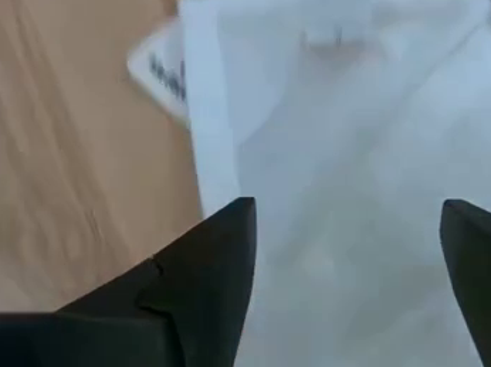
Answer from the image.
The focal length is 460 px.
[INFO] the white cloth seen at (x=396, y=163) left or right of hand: Right
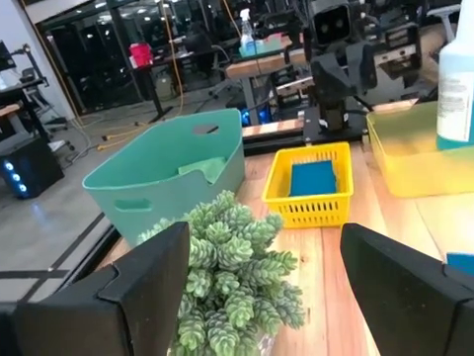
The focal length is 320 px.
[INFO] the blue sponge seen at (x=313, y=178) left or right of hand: Right
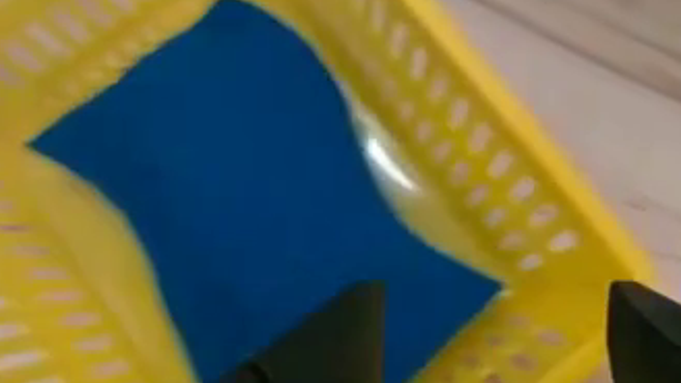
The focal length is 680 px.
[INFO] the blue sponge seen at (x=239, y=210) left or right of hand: Left
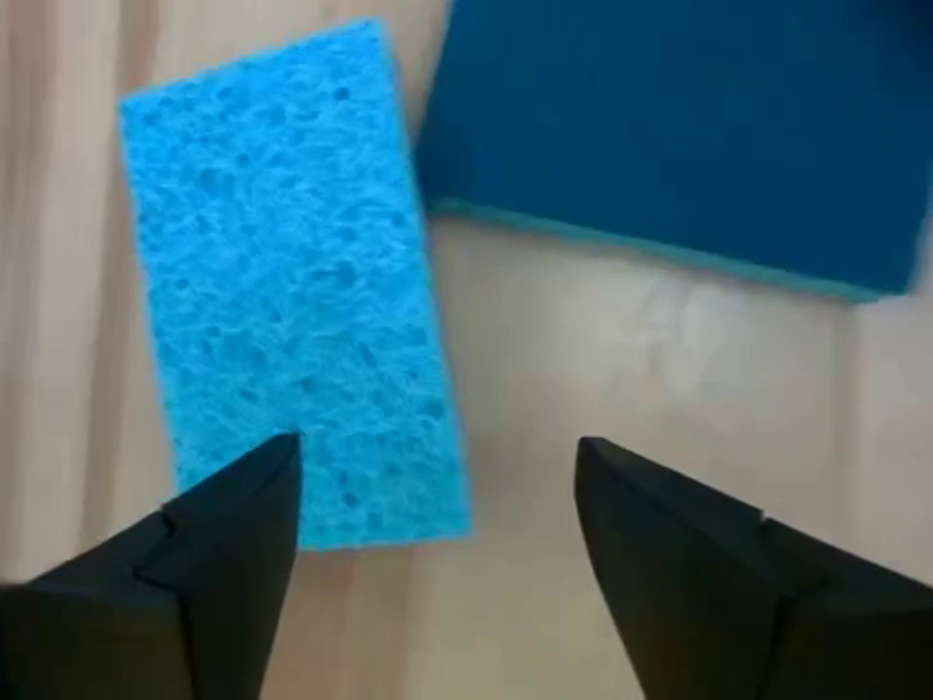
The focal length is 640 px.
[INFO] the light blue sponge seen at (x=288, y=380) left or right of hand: Left
